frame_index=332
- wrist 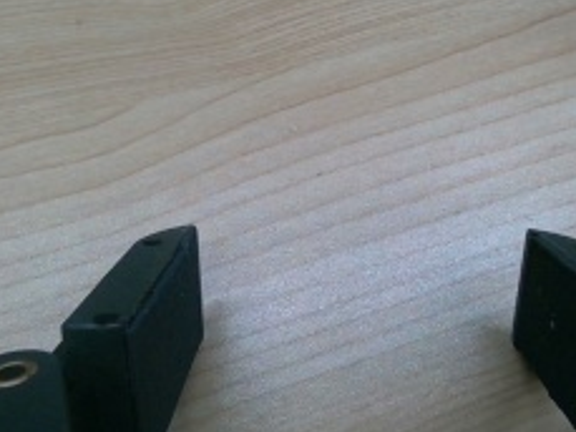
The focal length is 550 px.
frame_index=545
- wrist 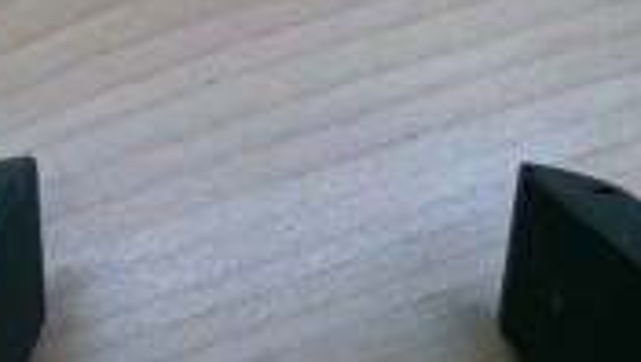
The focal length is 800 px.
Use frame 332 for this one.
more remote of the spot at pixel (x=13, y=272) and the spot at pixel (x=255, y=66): the spot at pixel (x=255, y=66)
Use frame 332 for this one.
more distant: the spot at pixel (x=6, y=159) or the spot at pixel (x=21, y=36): the spot at pixel (x=21, y=36)
